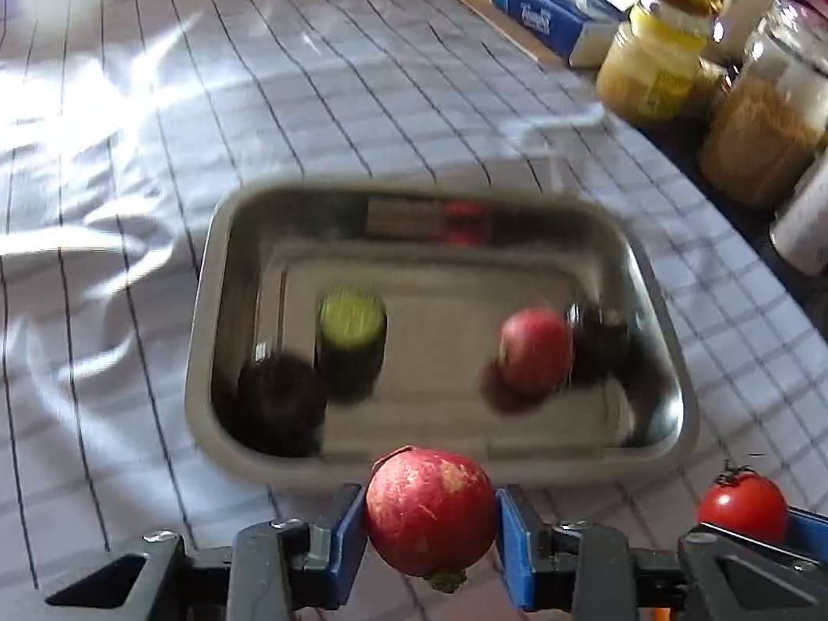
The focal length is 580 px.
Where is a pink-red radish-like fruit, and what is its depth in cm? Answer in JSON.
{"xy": [431, 511], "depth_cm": 12.7}
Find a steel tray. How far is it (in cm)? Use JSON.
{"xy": [657, 447], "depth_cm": 27.0}
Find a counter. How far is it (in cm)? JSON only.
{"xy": [42, 260], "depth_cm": 27.8}
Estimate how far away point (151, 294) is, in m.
0.28
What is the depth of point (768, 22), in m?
0.36
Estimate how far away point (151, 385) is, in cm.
26.3
